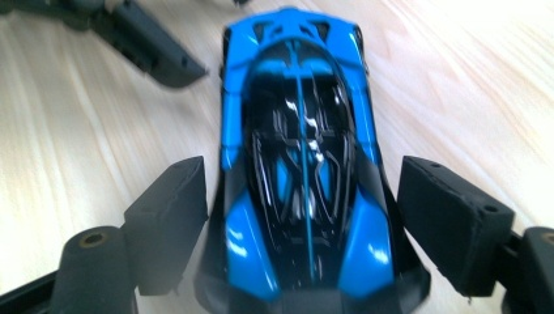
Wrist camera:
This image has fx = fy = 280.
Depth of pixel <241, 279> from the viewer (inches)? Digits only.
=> 2.8
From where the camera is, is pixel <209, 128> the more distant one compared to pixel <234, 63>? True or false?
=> true
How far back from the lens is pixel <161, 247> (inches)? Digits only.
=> 2.5
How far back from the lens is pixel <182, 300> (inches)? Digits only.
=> 4.2
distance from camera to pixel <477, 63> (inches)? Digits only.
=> 6.2
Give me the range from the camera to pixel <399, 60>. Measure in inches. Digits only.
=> 6.2
